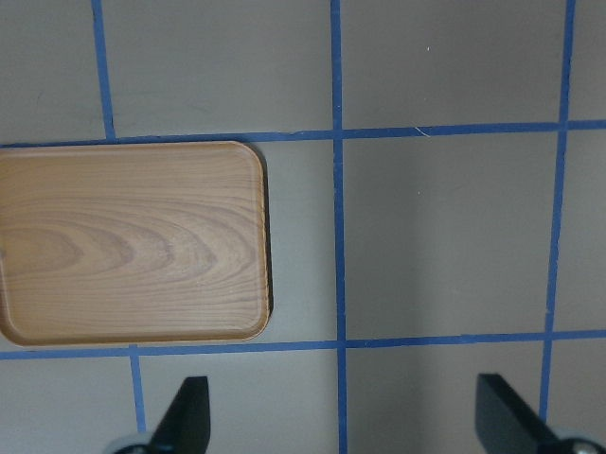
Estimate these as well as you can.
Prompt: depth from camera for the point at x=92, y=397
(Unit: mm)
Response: ~522 millimetres

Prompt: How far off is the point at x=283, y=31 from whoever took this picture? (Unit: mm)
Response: ~453 millimetres

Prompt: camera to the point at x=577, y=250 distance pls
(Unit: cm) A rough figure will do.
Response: ~50 centimetres

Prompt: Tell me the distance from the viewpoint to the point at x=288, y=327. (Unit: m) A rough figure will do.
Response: ~0.51 metres

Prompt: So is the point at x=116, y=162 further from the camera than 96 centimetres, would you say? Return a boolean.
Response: false

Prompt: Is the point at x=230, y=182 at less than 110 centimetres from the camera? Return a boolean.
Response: true

